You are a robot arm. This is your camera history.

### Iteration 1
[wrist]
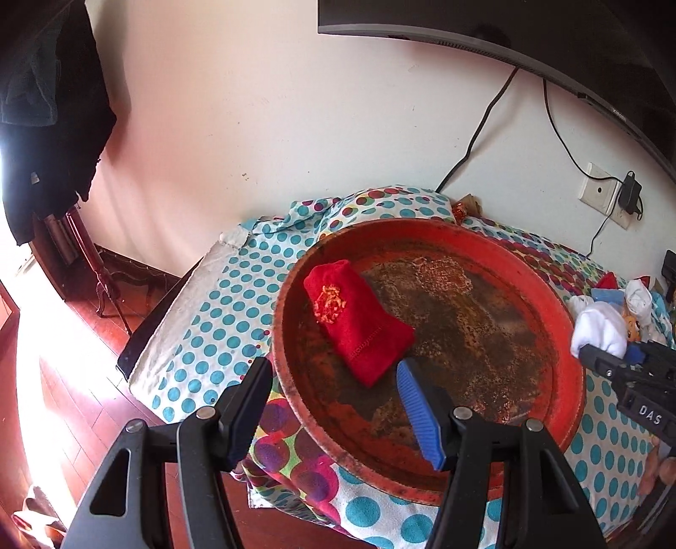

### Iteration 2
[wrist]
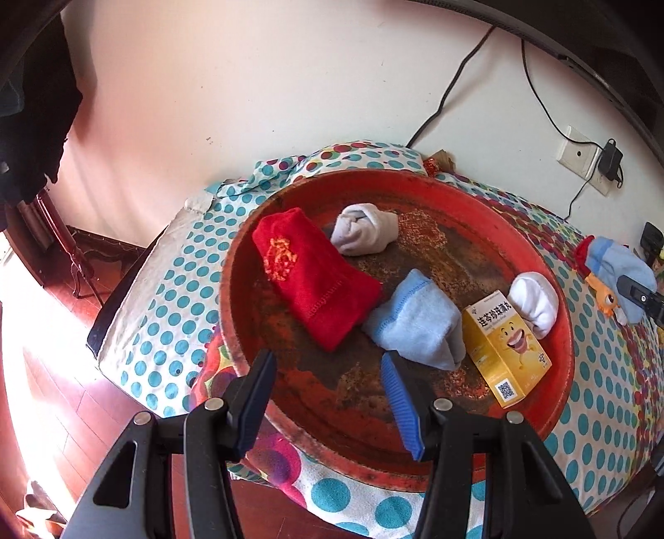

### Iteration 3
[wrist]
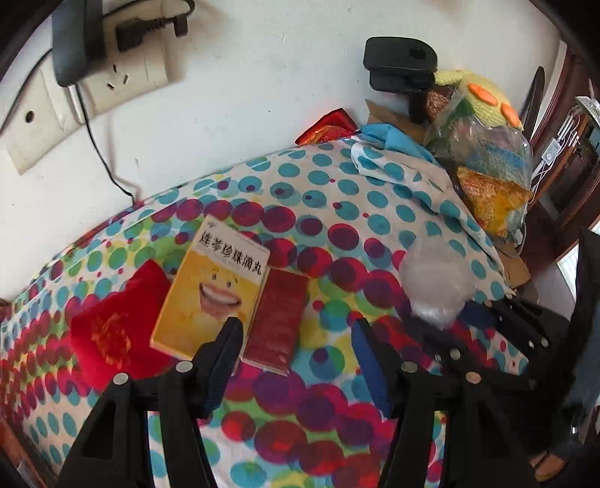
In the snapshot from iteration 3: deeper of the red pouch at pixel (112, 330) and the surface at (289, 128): surface at (289, 128)
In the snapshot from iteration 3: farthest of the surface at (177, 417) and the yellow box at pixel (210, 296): yellow box at pixel (210, 296)
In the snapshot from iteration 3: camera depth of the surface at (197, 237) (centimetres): 12.7
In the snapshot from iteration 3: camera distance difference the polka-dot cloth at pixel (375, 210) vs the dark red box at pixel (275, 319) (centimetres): 8.9
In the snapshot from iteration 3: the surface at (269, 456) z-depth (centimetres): 10.8
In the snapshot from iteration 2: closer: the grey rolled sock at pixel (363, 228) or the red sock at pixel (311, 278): red sock
